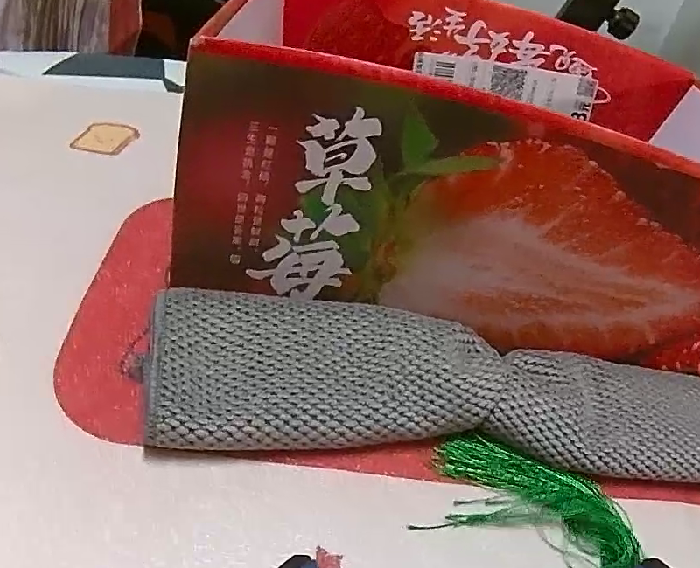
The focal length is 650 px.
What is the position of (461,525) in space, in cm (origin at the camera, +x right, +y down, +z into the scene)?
(4.0, 8.9, 22.8)

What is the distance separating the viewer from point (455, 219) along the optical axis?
0.250m

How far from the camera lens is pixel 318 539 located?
0.214 m

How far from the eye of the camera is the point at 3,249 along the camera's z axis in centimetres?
30.5

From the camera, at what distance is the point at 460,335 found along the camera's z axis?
0.267 meters

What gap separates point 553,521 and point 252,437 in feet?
0.397

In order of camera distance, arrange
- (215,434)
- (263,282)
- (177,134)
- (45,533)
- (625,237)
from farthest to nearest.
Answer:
(177,134) > (263,282) > (625,237) > (215,434) > (45,533)

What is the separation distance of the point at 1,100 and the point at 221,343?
1.130 feet

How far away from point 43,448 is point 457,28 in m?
0.349

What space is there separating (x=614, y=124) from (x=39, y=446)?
0.415 meters

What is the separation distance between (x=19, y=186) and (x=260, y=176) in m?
0.199

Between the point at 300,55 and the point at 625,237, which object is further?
the point at 625,237

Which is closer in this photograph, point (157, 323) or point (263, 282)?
point (157, 323)

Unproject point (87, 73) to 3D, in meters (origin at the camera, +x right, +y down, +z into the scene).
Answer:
(-0.227, -0.185, 0.510)

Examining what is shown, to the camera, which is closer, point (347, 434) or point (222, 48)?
point (222, 48)

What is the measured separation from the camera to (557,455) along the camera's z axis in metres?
0.249

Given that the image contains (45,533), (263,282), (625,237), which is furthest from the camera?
(263,282)

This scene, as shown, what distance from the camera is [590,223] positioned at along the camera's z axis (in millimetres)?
246

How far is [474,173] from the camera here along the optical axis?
0.778ft

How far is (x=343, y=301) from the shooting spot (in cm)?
27.0

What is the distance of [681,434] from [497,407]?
0.089 m

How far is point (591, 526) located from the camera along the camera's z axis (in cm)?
23.2

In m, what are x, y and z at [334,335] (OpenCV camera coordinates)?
(-0.006, 0.020, 0.255)
